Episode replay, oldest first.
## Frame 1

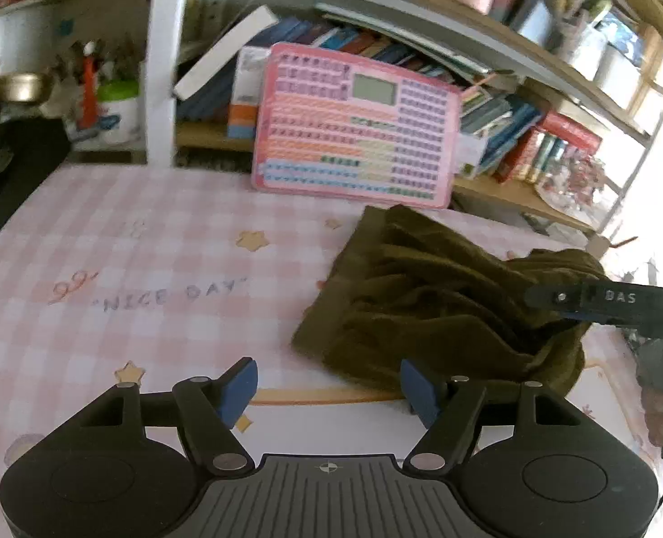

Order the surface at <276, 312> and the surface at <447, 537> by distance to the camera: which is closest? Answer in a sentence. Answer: From the camera's viewpoint, the closer of the surface at <276, 312> and the surface at <447, 537> is the surface at <447, 537>.
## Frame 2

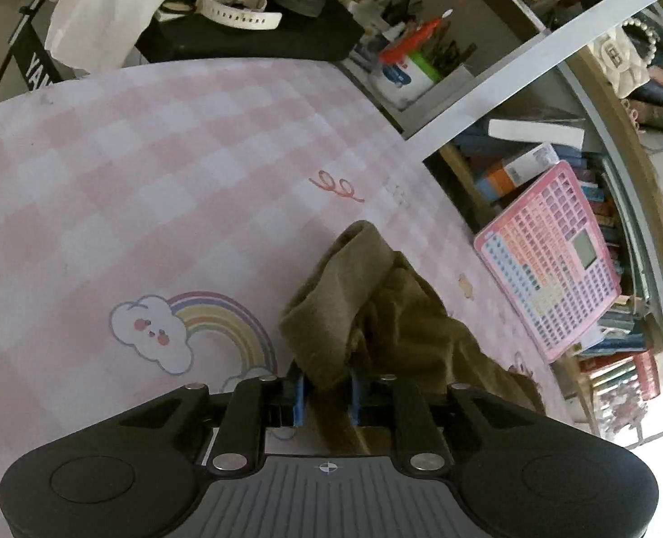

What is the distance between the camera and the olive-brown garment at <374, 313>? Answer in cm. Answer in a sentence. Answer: The camera sees the olive-brown garment at <374, 313> at a depth of 16.9 cm.
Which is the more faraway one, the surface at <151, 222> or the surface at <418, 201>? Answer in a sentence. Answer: Comparing the surface at <151, 222> with the surface at <418, 201>, the object at greater depth is the surface at <418, 201>.
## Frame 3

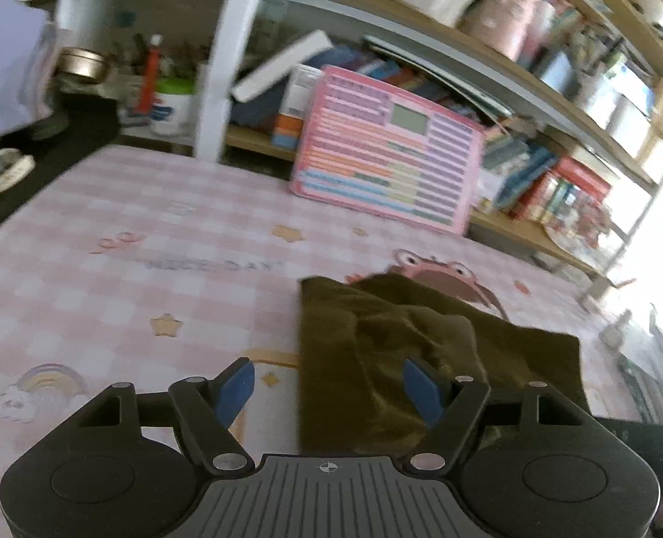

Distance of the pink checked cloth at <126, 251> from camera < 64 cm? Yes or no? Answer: yes
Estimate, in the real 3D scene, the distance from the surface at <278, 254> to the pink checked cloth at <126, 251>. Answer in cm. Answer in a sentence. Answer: The distance of the surface at <278, 254> from the pink checked cloth at <126, 251> is about 16.3 cm.
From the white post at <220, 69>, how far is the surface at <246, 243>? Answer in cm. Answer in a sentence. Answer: The actual distance between the white post at <220, 69> and the surface at <246, 243> is close to 27.1 cm.
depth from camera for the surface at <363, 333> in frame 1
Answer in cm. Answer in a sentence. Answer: The picture puts the surface at <363, 333> in frame 1 at a depth of 27.2 cm.
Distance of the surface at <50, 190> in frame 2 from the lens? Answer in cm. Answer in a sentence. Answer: The distance from the camera to the surface at <50, 190> in frame 2 is 11.6 cm.
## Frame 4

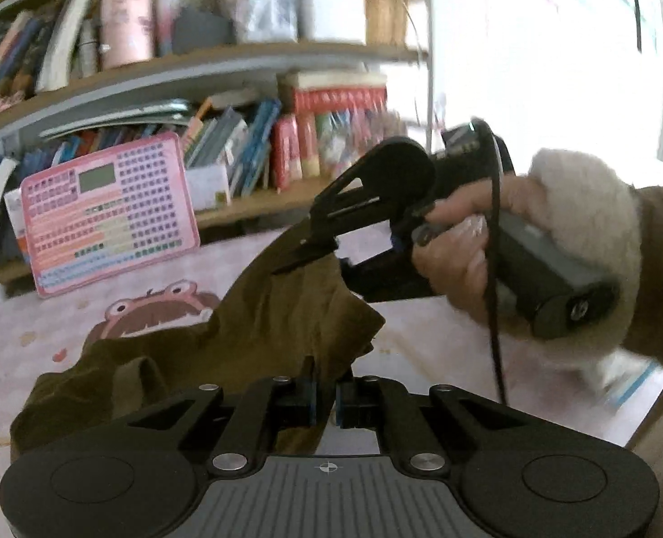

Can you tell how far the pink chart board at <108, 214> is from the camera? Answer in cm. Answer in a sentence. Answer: The depth of the pink chart board at <108, 214> is 45.7 cm.
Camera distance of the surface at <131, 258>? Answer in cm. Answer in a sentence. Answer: In camera coordinates, the surface at <131, 258> has a depth of 47.6 cm.
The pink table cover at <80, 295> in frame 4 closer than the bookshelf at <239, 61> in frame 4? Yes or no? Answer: yes
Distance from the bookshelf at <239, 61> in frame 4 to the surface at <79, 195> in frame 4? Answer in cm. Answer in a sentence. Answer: The straight-line distance between the surface at <79, 195> in frame 4 and the bookshelf at <239, 61> in frame 4 is 35.6 cm.
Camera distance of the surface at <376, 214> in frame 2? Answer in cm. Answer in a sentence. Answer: The surface at <376, 214> in frame 2 has a depth from the camera of 30.2 cm.
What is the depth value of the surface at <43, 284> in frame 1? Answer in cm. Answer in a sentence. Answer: The z-distance from the camera to the surface at <43, 284> in frame 1 is 24.6 cm.
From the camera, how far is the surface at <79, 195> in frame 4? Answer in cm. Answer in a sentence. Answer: The camera's distance to the surface at <79, 195> in frame 4 comes out to 43.3 cm.
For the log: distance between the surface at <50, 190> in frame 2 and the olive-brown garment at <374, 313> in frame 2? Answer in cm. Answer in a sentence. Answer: The distance separating the surface at <50, 190> in frame 2 and the olive-brown garment at <374, 313> in frame 2 is roughly 17.3 cm.
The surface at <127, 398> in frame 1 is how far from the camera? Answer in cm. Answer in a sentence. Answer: The surface at <127, 398> in frame 1 is at a depth of 7.7 cm.
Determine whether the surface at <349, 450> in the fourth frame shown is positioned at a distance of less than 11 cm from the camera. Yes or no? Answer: no
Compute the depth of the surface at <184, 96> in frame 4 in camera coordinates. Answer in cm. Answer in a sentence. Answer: The picture puts the surface at <184, 96> in frame 4 at a depth of 56.8 cm.
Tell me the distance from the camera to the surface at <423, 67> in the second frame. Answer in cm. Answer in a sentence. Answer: The surface at <423, 67> in the second frame has a depth from the camera of 45.3 cm.
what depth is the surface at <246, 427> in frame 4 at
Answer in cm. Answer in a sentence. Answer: Along the camera's viewing axis, the surface at <246, 427> in frame 4 is 7.1 cm out.
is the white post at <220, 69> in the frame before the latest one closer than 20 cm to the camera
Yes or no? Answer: no
